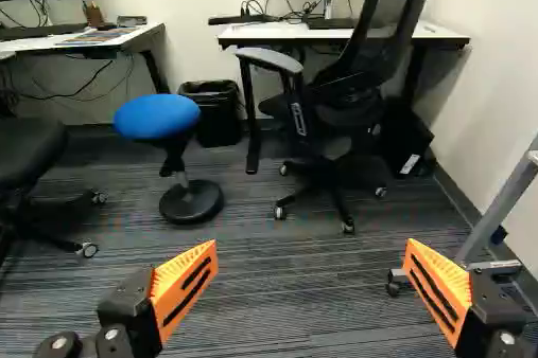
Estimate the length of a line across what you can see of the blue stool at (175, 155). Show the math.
Actual span ~ 61.4 cm
Opposite edges: (146, 95), (207, 219)
Span in the image = sqrt((207 - 146)**2 + (219 - 95)**2) = 138 px
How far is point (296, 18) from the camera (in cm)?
153.1
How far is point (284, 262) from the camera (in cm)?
114.4
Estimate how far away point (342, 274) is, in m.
1.099
